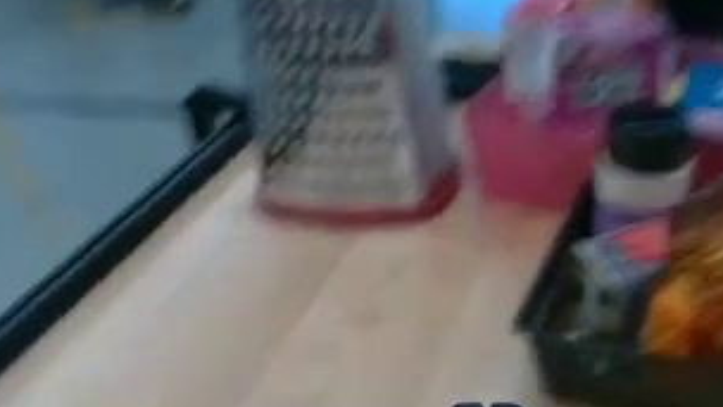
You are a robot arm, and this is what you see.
Measured from the camera, the spot at column 419, row 29 is 52.4 centimeters away.
Looking through the camera, the spot at column 193, row 113 is about 74.1 centimeters away.
In this photo, of the spot at column 550, row 289 and the spot at column 115, row 20, the more distant one is the spot at column 115, row 20.
